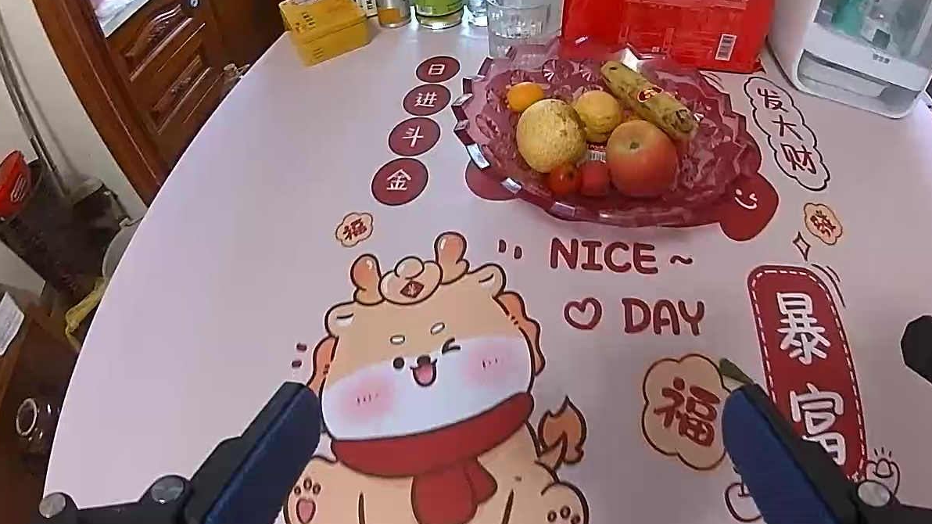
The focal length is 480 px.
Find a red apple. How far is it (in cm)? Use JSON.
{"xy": [642, 157], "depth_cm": 39.1}
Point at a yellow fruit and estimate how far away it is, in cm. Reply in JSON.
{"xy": [599, 114], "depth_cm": 43.8}
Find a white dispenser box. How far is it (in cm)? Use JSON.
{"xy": [875, 8], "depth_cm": 43.9}
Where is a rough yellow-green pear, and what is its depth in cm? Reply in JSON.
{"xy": [552, 135], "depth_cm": 39.9}
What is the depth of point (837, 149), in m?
0.494
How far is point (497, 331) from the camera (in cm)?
35.2
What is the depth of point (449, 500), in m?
0.278
